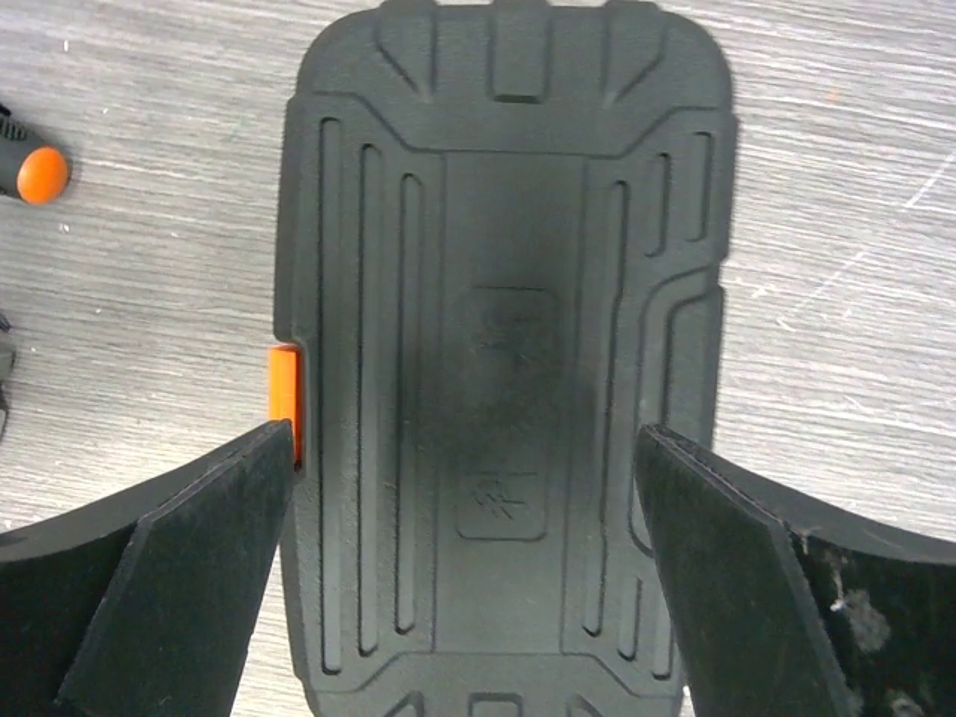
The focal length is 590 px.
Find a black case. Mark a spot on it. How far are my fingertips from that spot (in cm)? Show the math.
Where the fingertips would meet: pixel (461, 435), depth ≈ 14.9 cm
Black case: pixel (505, 193), depth ≈ 17.3 cm
Ahead = object depth - fingertip depth = 17.3 - 14.9 = 2.4 cm
Right of the fingertips ≈ 1.3 cm
Down from the fingertips ≈ -6.9 cm
Straight-line distance = √(ahead² + right² + down²) = √(2.4² + 1.3² + (-6.9)²) = 7.4 cm
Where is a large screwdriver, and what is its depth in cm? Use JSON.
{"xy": [35, 168], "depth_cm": 21.5}
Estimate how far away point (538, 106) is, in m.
0.17
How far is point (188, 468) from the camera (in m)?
0.11
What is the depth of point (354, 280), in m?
0.18
